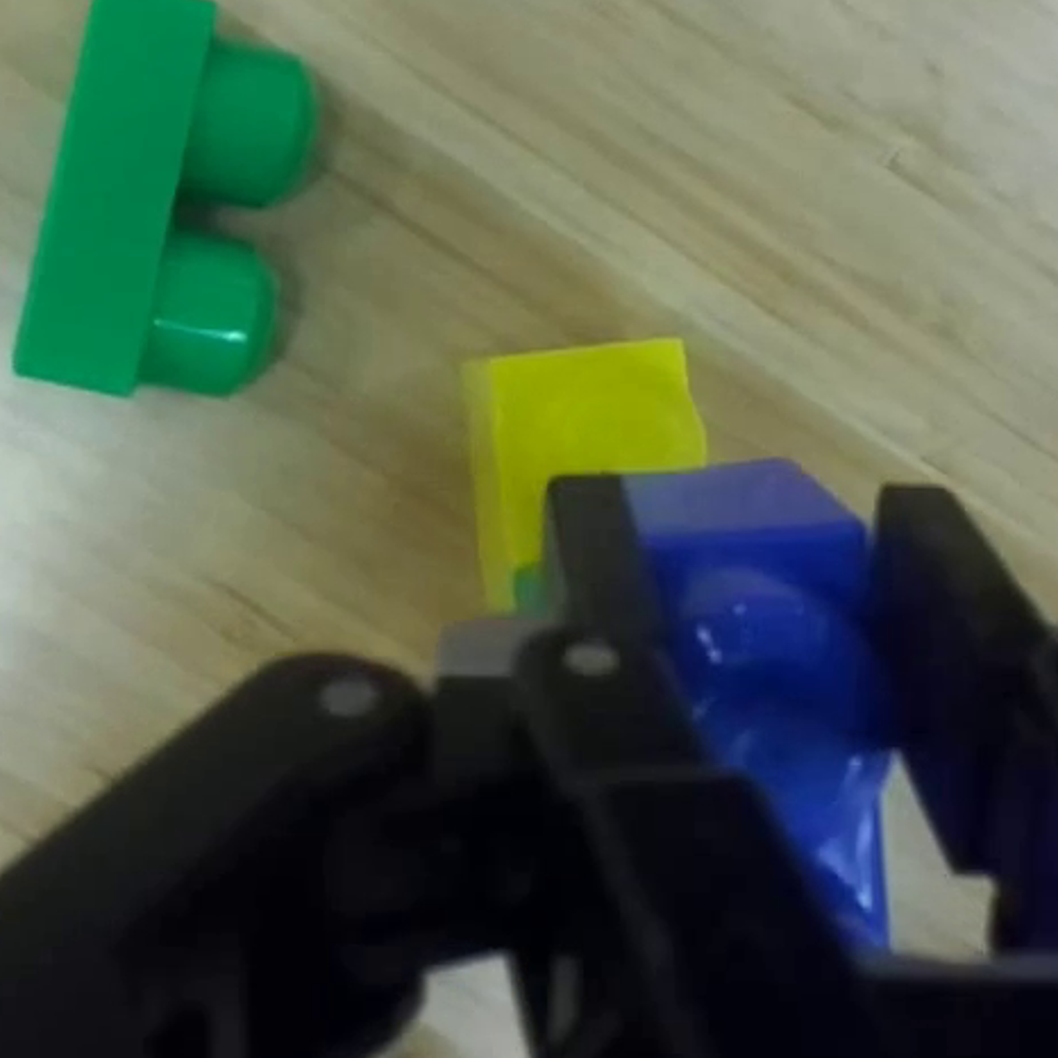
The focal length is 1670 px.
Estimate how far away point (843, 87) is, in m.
0.301
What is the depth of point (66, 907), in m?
0.096
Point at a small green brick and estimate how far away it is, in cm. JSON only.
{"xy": [187, 119], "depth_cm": 25.9}
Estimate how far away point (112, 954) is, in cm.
9.3
